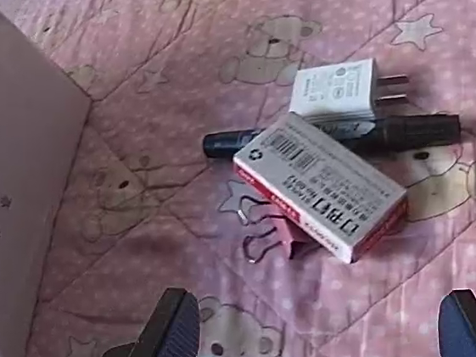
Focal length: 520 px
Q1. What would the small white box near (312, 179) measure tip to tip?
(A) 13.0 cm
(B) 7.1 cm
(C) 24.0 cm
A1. (B)

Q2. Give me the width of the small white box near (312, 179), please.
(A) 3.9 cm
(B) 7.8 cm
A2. (A)

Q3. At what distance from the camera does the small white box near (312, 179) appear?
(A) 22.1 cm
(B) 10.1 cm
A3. (A)

